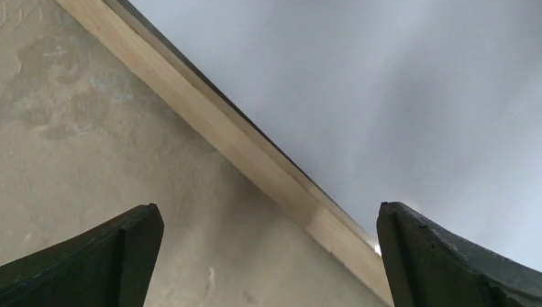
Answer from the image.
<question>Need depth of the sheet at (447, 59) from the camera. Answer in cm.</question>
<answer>Approximately 20.6cm.</answer>
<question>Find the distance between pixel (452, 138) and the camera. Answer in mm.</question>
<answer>Approximately 207mm.</answer>
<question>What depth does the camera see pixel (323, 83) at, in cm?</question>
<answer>Approximately 20.1cm.</answer>
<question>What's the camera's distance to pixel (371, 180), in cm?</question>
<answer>Approximately 20.4cm.</answer>
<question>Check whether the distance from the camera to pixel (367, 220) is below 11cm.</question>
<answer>No.</answer>
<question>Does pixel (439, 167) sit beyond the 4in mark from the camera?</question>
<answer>Yes.</answer>
